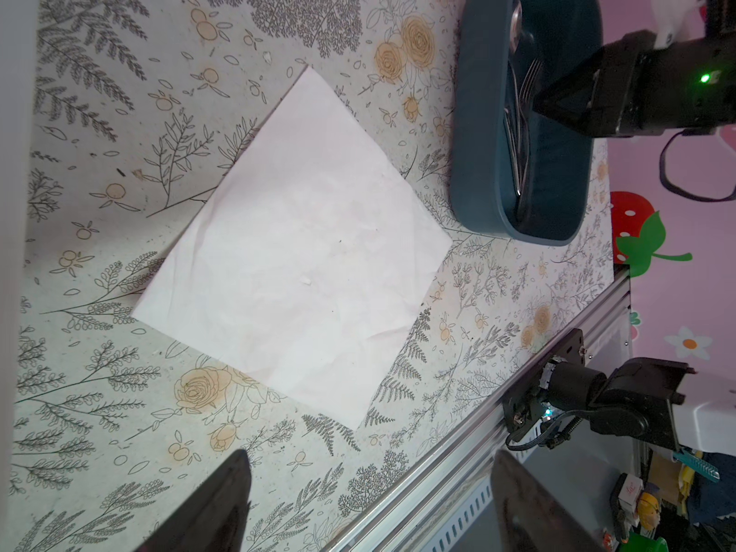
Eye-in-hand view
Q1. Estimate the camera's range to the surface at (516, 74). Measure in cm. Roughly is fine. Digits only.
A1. 36

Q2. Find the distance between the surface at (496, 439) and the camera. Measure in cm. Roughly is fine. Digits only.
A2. 39

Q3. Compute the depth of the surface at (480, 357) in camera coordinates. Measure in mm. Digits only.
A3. 363

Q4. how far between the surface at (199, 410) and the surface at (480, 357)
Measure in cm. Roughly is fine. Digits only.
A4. 29

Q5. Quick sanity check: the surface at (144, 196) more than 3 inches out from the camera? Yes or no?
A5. yes

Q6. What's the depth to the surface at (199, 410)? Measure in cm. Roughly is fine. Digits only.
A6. 21

